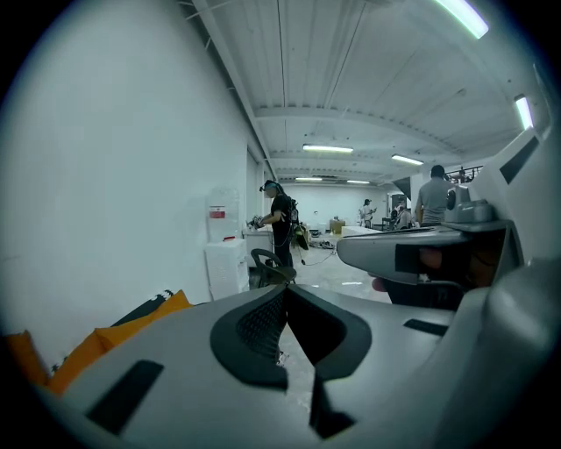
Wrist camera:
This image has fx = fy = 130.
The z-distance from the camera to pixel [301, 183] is 4.39 metres.
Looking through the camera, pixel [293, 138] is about 3.05 metres away.
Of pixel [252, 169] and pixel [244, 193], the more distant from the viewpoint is pixel [252, 169].
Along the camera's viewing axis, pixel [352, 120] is 1.89 metres out.
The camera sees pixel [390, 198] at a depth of 4.09 metres.
